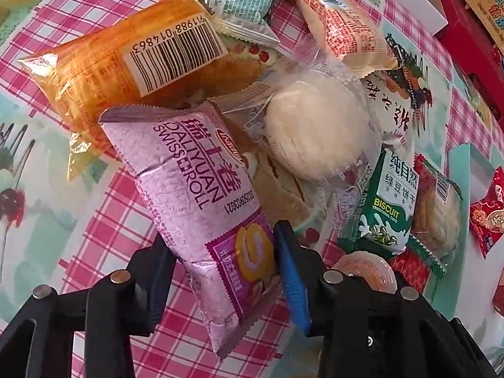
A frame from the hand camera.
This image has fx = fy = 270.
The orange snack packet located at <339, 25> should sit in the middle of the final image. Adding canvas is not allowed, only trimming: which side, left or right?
left
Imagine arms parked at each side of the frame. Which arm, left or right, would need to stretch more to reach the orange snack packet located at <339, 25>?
left
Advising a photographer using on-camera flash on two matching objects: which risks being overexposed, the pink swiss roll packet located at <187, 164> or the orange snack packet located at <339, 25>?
the pink swiss roll packet
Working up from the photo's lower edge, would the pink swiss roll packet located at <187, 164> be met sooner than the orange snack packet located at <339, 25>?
yes
